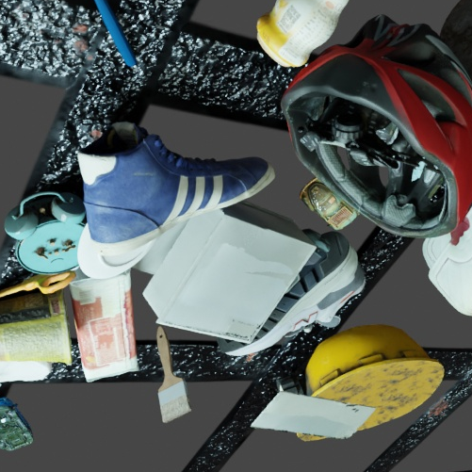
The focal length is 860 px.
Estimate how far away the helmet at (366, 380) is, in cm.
139.7
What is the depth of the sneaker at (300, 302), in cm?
123.5
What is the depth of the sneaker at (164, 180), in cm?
93.1
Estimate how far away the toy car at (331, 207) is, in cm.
111.3
